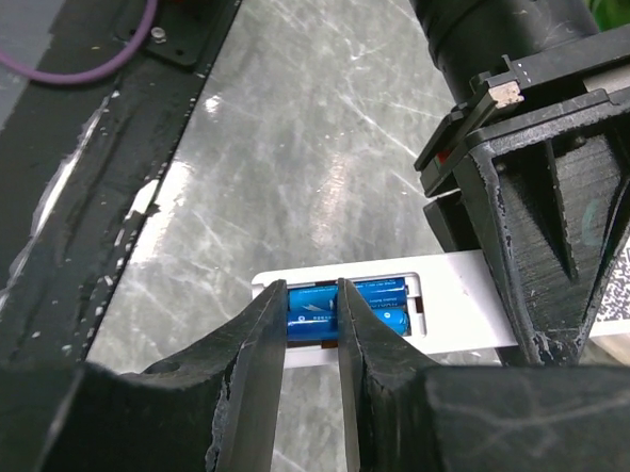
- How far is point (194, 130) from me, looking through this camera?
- roughly 363 mm
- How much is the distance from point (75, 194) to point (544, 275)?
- roughly 324 mm
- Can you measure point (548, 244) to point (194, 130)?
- roughly 303 mm
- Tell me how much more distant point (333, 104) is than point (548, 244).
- roughly 263 mm
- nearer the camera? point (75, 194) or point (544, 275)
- point (544, 275)
